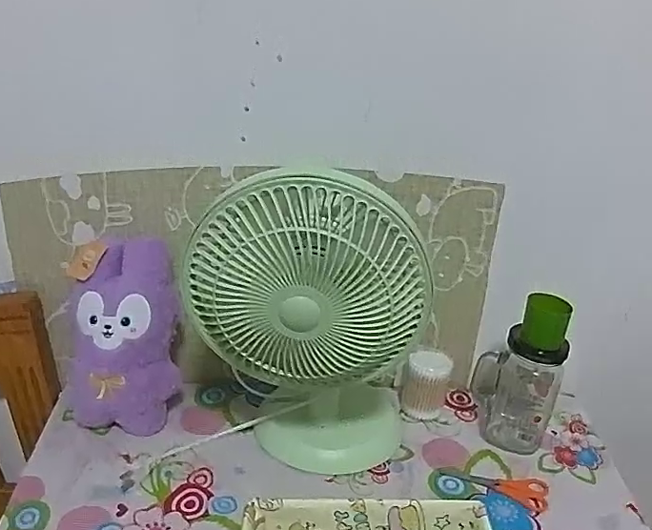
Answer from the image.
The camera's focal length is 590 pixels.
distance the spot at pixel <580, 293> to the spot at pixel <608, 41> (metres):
0.340
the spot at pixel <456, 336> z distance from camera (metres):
0.757
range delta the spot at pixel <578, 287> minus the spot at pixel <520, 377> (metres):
0.123
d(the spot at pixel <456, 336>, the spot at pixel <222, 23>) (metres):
0.480
